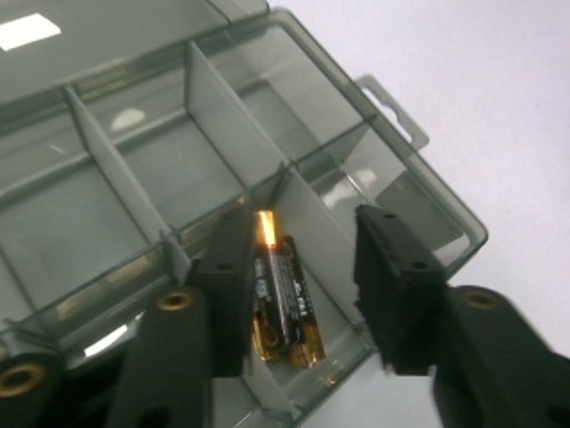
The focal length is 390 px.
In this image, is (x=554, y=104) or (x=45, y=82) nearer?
(x=45, y=82)

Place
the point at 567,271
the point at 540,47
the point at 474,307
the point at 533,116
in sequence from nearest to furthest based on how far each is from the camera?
the point at 474,307
the point at 567,271
the point at 533,116
the point at 540,47

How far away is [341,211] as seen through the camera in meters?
0.183

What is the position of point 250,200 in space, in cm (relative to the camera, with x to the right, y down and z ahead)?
(-1.3, -0.5, 13.9)

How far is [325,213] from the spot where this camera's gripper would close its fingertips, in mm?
23

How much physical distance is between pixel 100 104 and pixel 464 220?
162 mm

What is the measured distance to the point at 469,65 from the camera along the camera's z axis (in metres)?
0.253

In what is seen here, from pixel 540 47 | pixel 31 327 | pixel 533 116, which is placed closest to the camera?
pixel 31 327

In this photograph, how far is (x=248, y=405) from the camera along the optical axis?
0.140 m

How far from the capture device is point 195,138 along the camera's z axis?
0.177m

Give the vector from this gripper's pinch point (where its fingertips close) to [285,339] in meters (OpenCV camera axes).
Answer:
(-0.005, 0.035, 0.016)

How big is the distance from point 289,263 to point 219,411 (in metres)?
0.058

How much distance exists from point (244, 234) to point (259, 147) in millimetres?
63

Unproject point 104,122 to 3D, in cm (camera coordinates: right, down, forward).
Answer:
(-8.0, -4.1, 16.8)

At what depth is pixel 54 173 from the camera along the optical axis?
0.153m

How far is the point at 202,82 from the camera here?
0.155 m

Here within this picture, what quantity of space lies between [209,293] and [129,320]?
0.082 m

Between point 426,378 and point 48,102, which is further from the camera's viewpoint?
point 426,378

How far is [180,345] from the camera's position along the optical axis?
0.196ft

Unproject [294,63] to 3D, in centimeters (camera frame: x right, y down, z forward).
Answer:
(0.4, -6.9, 17.8)

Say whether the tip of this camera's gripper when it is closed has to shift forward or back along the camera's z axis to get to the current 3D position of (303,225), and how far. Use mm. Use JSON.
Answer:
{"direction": "forward", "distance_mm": 35}

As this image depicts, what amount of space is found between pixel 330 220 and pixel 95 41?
0.483ft

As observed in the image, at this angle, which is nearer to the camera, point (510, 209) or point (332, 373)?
point (332, 373)

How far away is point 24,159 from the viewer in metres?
0.152

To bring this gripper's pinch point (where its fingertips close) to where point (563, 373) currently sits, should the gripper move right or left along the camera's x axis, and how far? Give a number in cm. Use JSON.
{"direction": "right", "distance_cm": 3.4}

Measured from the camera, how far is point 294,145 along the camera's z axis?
0.191 meters

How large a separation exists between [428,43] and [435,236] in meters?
0.149
